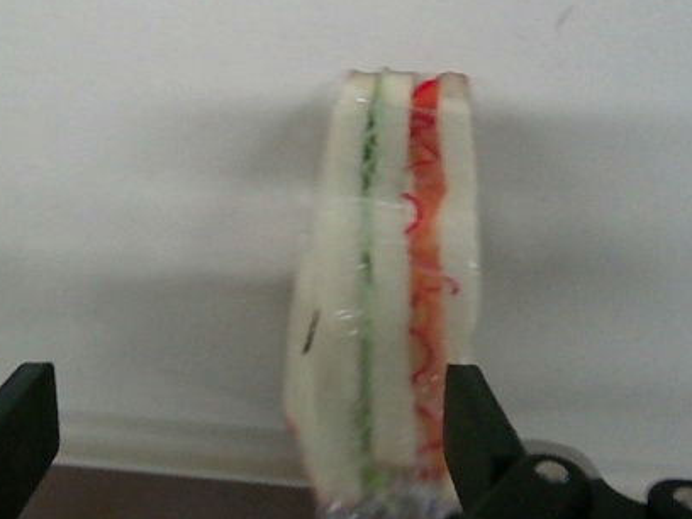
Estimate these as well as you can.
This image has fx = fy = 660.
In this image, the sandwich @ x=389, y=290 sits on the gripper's right.
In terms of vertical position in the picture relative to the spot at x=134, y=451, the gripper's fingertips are further up.
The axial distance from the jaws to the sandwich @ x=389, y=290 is 4.4 centimeters.
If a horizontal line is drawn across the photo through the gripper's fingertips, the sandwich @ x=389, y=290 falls above it.
